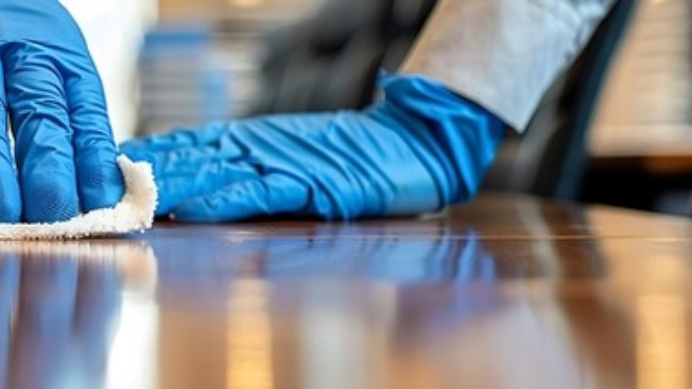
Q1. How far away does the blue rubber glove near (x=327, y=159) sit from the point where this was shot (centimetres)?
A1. 142.5 cm.

